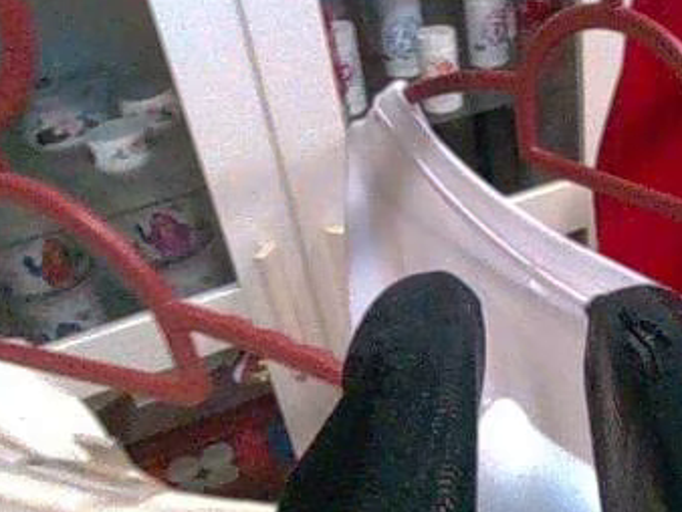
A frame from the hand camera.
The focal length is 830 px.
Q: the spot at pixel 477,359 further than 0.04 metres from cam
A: Yep.
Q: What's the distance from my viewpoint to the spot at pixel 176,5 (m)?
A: Roughly 0.621 metres.
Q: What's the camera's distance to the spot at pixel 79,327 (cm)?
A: Depth: 83.0 centimetres.
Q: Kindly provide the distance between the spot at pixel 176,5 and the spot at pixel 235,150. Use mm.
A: It's about 128 millimetres.
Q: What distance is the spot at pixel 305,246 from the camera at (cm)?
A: Roughly 74.7 centimetres.
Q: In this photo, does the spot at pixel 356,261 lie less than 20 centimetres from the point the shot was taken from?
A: Nope.
